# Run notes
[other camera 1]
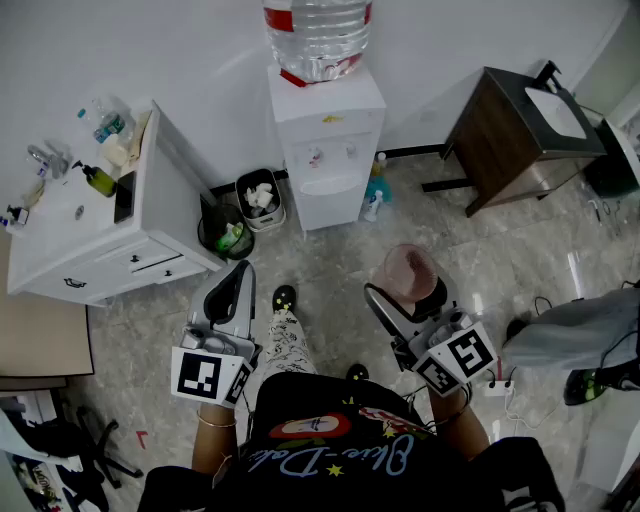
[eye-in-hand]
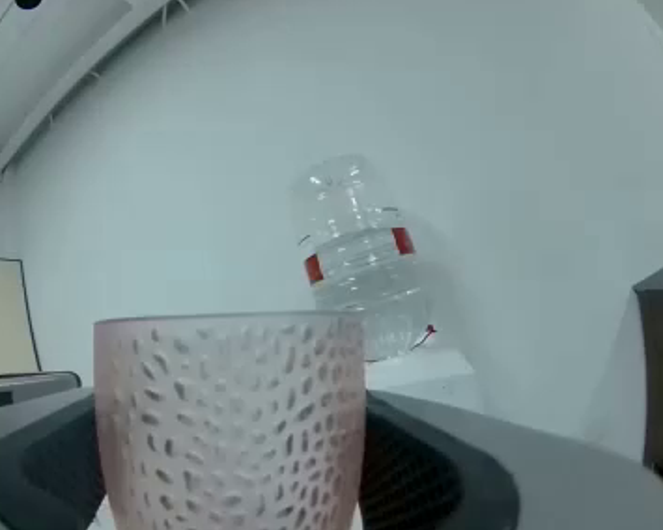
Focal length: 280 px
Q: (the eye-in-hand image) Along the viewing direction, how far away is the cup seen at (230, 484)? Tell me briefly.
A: Depth: 5.9 cm.
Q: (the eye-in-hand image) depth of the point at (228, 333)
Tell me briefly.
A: Approximately 6.4 cm.
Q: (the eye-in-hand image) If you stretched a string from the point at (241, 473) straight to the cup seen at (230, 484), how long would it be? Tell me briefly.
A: About 0.4 cm, straight-line.
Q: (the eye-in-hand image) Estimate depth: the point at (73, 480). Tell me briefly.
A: I'd say 5.0 cm.
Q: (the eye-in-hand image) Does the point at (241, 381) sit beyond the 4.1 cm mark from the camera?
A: Yes.
